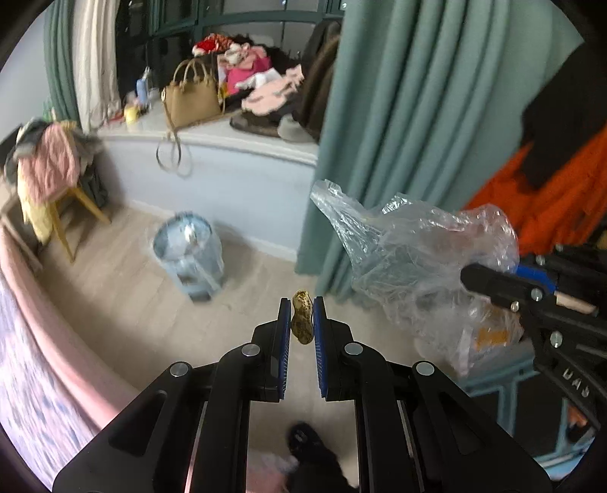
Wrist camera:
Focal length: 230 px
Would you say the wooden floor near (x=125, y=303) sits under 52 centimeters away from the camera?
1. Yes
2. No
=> 2.
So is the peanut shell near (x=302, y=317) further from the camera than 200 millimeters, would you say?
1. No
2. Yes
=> 1.
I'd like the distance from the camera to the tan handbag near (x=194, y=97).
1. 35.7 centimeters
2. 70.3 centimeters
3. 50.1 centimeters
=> 2.
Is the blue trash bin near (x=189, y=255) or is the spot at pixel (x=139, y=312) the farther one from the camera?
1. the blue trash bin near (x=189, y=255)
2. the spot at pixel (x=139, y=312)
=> 2.
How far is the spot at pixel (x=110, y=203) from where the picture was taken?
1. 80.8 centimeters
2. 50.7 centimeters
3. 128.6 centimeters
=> 3.
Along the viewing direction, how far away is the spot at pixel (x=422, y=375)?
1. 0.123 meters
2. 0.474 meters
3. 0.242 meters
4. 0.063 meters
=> 4.
